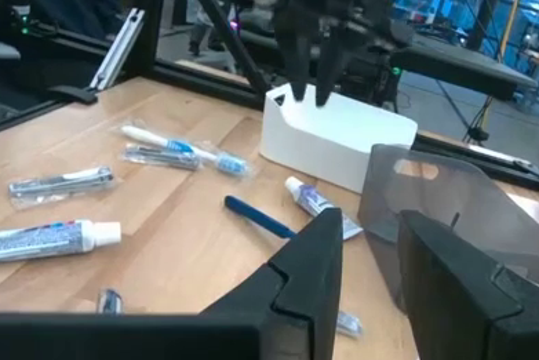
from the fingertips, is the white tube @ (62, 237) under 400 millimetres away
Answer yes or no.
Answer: Yes.
